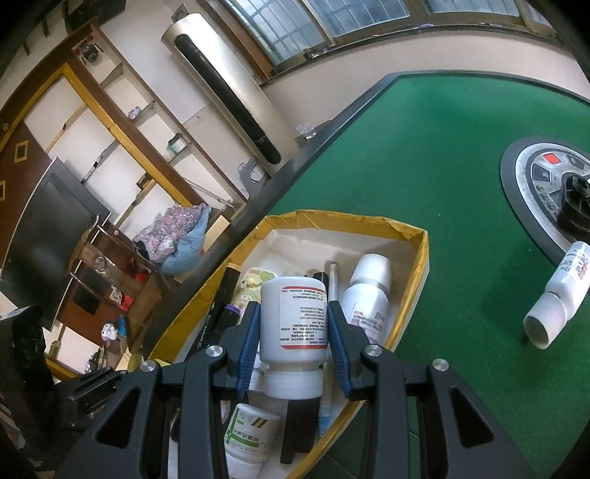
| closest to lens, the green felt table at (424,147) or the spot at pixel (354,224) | The spot at pixel (354,224). |
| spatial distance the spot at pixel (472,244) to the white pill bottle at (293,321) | 157 millimetres. |
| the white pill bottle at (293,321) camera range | 99 millimetres. |
